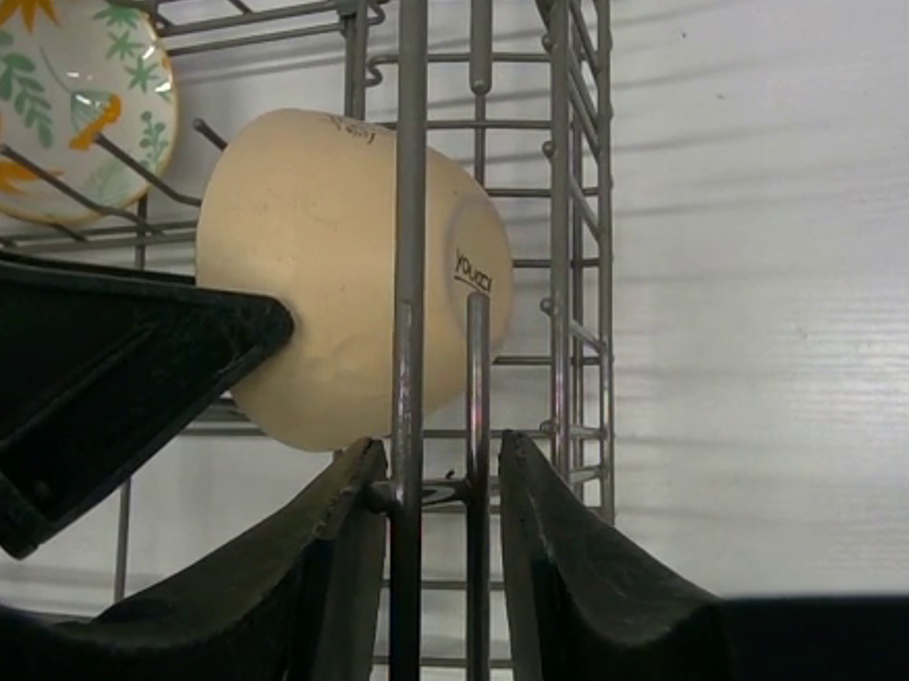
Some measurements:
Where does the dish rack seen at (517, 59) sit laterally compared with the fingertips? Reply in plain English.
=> To line the gripper up with the dish rack seen at (517, 59), it needs to move 0.026 m right.
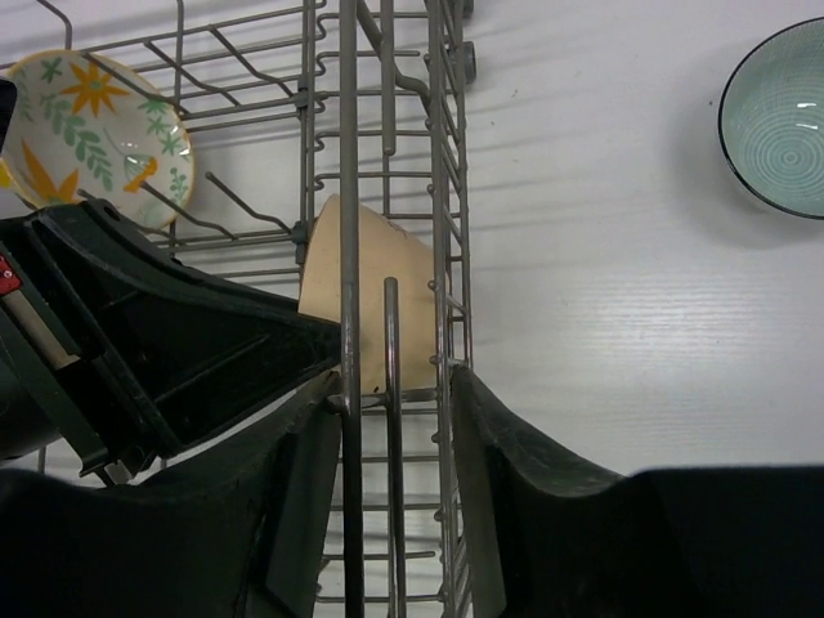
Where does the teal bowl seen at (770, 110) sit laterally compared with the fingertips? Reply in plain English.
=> To line the gripper up with the teal bowl seen at (770, 110), it needs to move 0.220 m right.
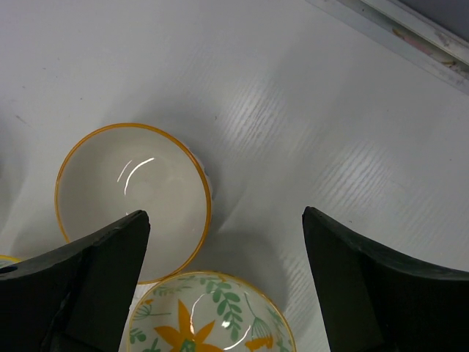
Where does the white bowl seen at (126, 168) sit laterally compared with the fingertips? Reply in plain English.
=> To line the gripper up with the white bowl seen at (126, 168), it needs to move 0.087 m left.
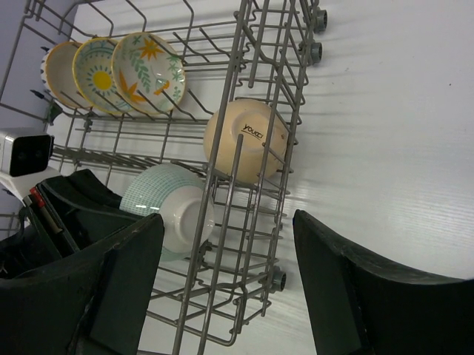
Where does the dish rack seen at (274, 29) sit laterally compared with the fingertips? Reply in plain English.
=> To line the gripper up with the dish rack seen at (274, 29), it needs to move 0.064 m right.
